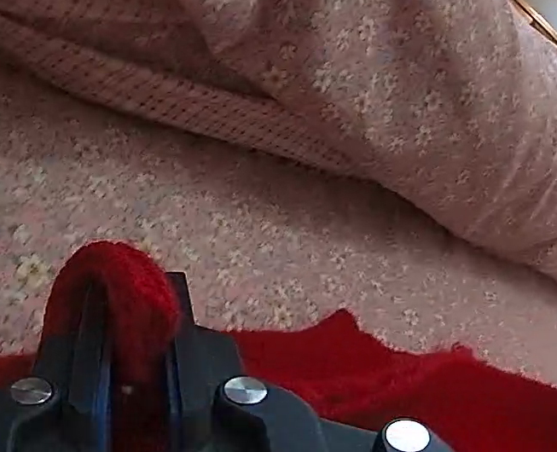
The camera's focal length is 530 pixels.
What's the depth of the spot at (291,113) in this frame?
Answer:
Its depth is about 0.244 m.
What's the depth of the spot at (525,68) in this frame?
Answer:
Its depth is about 0.297 m.
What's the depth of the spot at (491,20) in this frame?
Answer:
Its depth is about 0.263 m.
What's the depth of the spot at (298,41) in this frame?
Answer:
Its depth is about 0.203 m.
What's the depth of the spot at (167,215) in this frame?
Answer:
Its depth is about 0.221 m.
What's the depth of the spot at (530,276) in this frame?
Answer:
Its depth is about 0.551 m.
